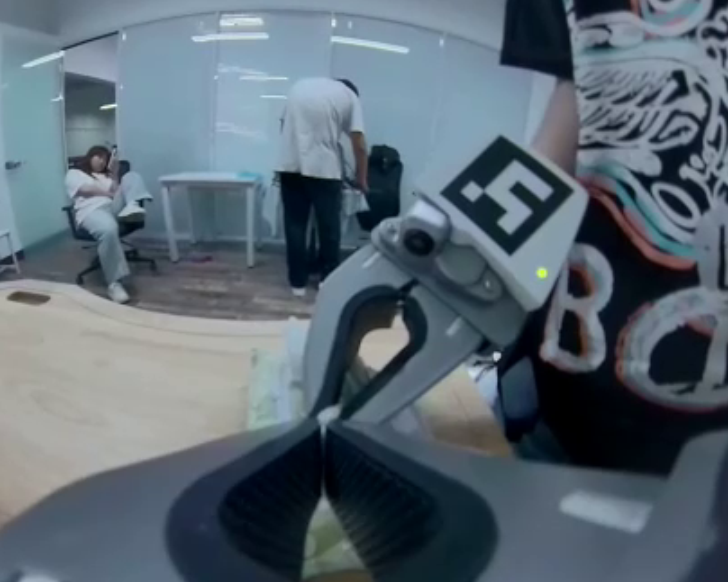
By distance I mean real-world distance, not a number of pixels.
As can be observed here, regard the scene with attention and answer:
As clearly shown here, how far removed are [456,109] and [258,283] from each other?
267.0cm

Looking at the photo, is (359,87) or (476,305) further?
(359,87)

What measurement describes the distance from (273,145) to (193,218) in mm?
1181

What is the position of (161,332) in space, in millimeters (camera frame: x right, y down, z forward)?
(-254, 54, 283)

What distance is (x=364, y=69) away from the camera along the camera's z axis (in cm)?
228.8

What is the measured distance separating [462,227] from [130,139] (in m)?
3.66

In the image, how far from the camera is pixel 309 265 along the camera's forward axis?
79.99 inches

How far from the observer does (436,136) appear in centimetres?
264.0

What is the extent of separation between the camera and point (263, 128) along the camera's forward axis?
2380 mm

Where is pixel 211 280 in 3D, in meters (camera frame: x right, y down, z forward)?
(-1.222, -0.089, 1.972)

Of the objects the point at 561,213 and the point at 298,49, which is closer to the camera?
the point at 561,213

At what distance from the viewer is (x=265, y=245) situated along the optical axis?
8.850ft

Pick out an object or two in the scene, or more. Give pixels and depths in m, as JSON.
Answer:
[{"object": "pack", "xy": [274, 379], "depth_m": 0.186}]

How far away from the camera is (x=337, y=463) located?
0.10m

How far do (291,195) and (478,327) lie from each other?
5.929 feet

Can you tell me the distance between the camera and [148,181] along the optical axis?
2.33 m

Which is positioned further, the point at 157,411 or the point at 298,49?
the point at 298,49

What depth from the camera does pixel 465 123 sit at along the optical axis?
103.21 inches
